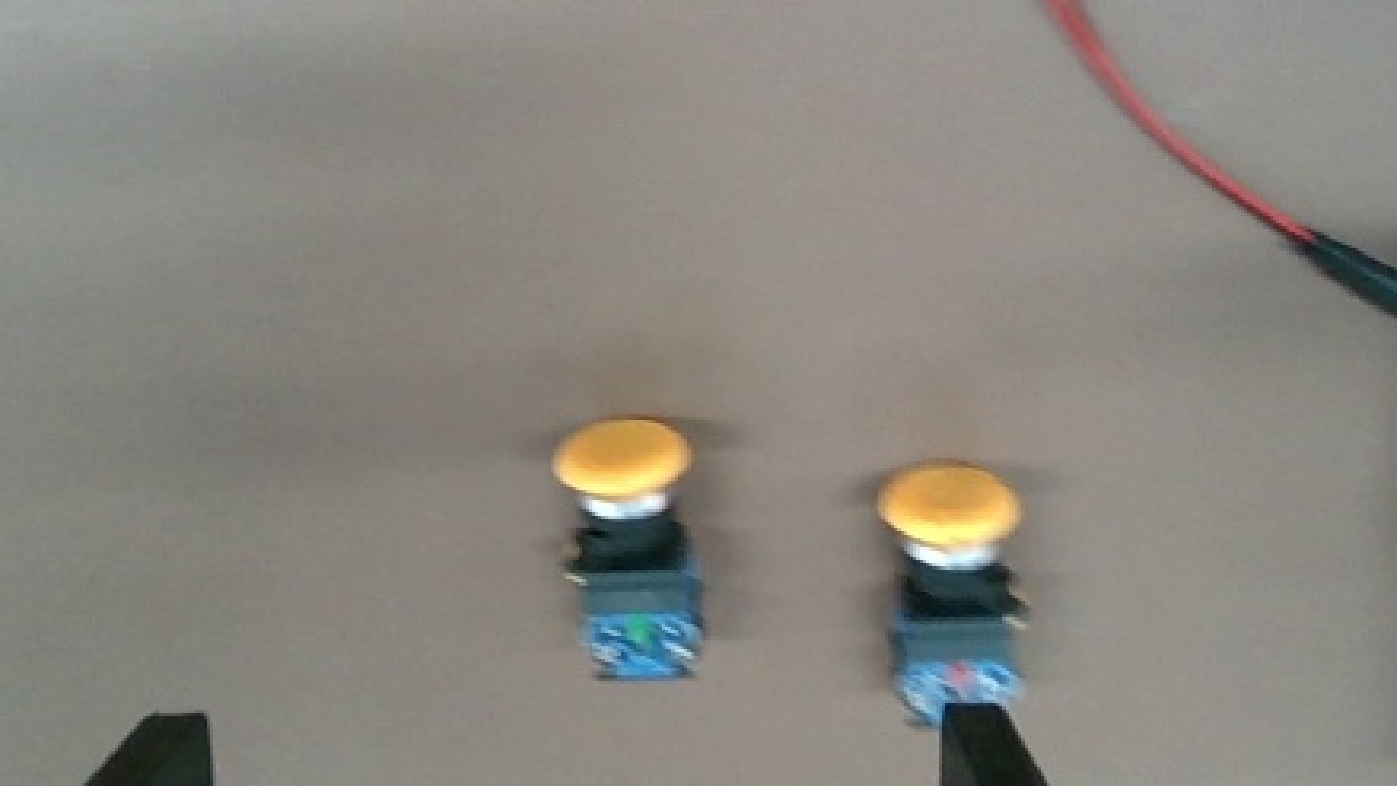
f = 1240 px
Query: is the yellow button at (622, 459) over 6.4 cm wide
A) Yes
B) No
Result: B)
